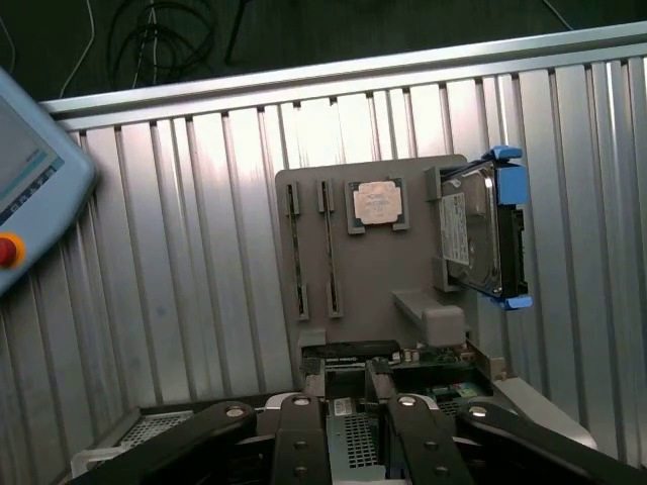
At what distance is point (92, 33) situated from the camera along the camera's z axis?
128.6 centimetres

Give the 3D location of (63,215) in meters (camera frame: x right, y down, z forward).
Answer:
(-0.264, -0.032, 0.402)

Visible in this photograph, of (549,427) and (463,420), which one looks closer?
(463,420)

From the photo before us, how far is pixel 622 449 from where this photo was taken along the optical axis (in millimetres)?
451

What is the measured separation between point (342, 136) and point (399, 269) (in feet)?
0.517

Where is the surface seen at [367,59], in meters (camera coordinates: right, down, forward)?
(0.049, -0.205, 0.430)

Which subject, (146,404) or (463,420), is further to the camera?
(146,404)

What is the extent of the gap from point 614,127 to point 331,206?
32.6 cm

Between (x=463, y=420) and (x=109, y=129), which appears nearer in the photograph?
(x=463, y=420)

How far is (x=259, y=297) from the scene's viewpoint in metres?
0.442

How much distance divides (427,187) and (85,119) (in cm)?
38.2

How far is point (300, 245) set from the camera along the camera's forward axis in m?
0.429

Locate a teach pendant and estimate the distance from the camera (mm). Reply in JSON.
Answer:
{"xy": [25, 192], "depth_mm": 407}

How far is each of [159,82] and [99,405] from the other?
1124 millimetres

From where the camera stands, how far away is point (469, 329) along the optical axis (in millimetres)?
398

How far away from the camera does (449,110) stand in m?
0.433

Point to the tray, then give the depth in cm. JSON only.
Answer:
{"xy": [393, 273], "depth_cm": 43.1}

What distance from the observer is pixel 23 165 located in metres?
0.410

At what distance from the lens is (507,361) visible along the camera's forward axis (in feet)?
1.461
